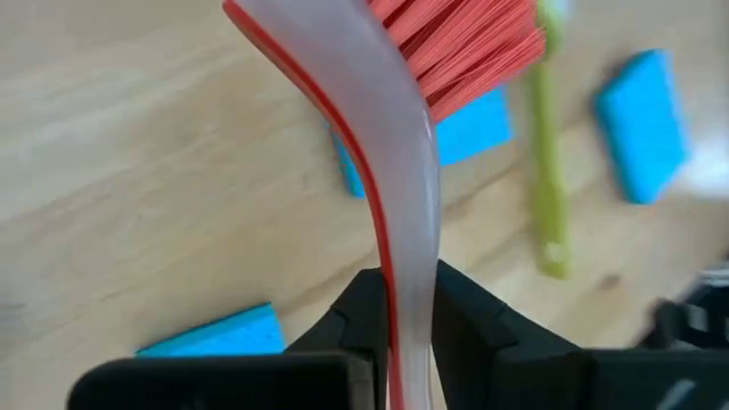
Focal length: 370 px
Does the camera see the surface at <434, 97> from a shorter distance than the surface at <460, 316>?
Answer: No
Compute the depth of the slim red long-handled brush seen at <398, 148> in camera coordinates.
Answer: 0.09 m
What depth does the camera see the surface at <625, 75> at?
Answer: 0.26 m
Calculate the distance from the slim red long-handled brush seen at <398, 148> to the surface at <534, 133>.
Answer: 0.19 m
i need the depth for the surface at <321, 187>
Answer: 0.19 m
